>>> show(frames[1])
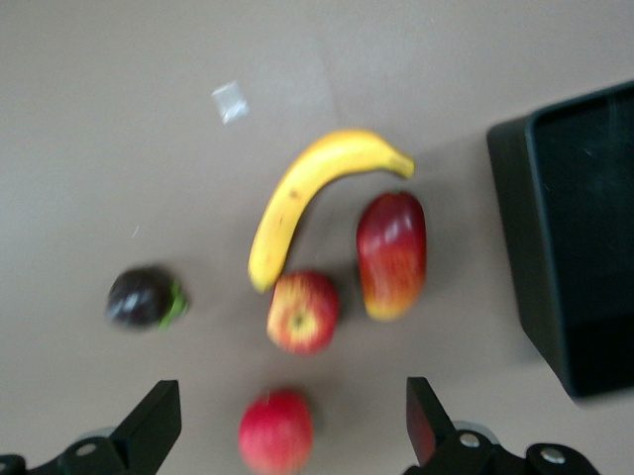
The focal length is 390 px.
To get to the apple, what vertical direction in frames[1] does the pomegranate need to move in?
up
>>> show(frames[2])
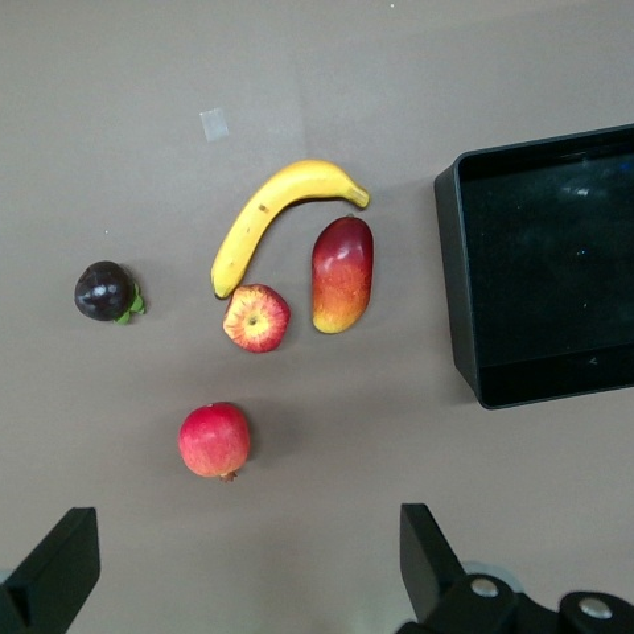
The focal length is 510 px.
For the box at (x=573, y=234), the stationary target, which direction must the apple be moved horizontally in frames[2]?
right
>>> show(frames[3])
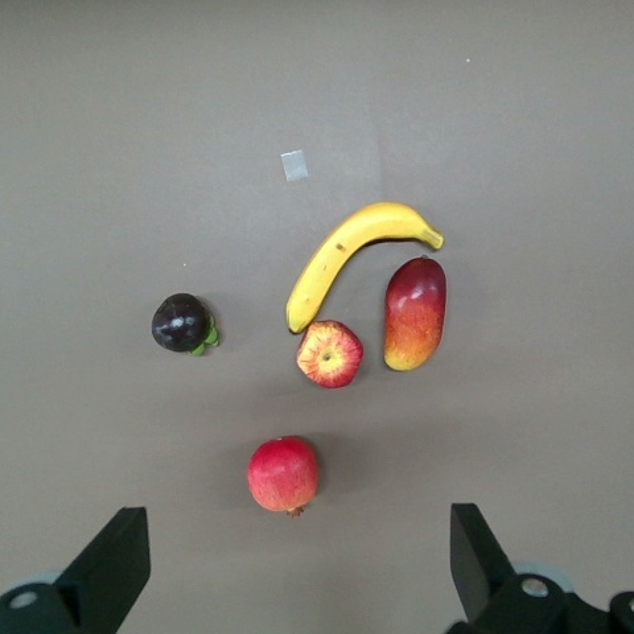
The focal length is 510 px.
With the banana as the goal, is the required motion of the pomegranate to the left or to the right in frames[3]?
right
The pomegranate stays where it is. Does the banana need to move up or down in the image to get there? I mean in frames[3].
down
